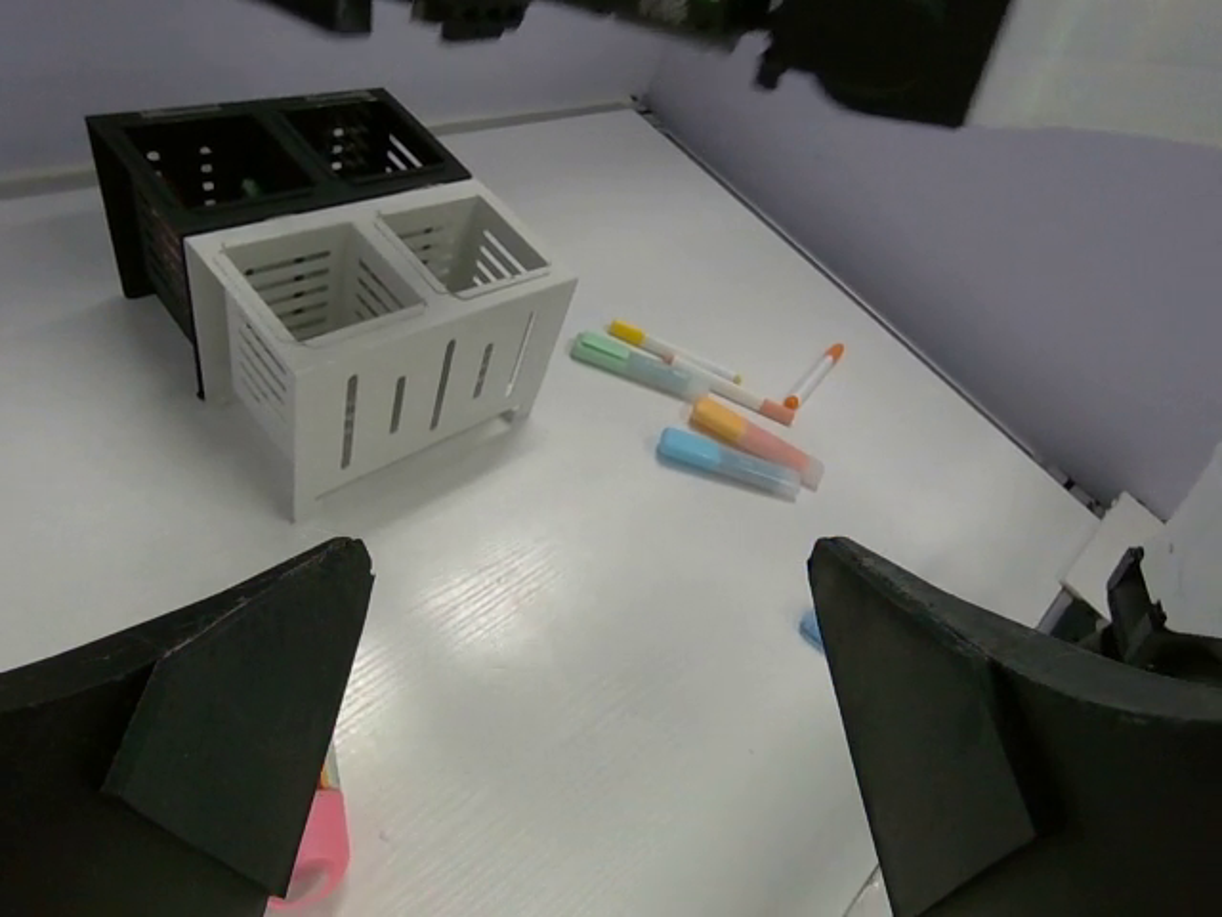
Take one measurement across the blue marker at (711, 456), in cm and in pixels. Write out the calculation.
Actual size: about 11.9 cm
Edge pixels: (659, 439), (799, 486)
Apparent size = sqrt((799 - 659)^2 + (486 - 439)^2) = 148 px
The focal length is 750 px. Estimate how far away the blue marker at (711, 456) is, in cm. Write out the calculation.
Depth = focal length * actual size / apparent size = 750 * 11.9 / 148 = 60.3 cm
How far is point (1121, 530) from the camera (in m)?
0.701
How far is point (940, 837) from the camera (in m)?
0.093
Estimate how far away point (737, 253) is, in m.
0.790
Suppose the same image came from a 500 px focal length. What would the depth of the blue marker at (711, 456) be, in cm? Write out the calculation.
Depth = focal length * actual size / apparent size = 500 * 11.9 / 148 = 40.2 cm
